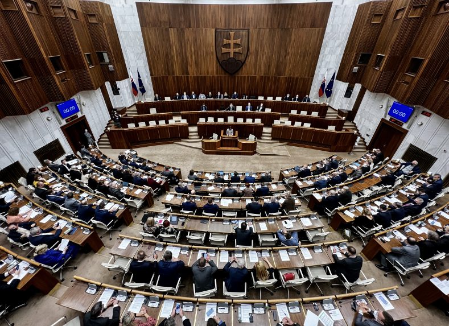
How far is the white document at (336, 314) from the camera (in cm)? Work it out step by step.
Edges: (330, 316), (341, 313)
Physical size ≈ 23.6 cm
Apparent size = sqrt((341 - 330)^2 + (316 - 313)^2) = 11 px
Focal length ≈ 200 px
Depth = focal length * physical size / apparent size = 200 * 23.6 / 11 = 429.1 cm
